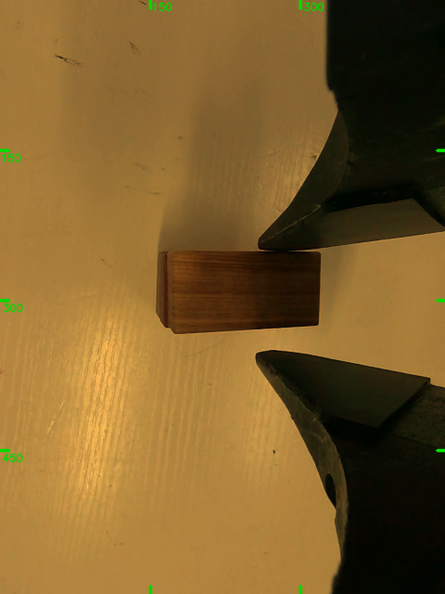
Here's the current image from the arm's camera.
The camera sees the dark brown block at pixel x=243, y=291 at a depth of 13.9 centimeters.
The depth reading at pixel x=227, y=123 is 17.4 centimeters.
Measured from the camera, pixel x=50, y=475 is 16.6 centimeters away.
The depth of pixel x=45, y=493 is 16.6 centimeters.
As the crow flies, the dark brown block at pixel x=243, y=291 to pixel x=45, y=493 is 13.2 centimeters.
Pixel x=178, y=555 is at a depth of 18.6 centimeters.
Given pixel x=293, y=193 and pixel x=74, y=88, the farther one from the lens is pixel x=293, y=193.
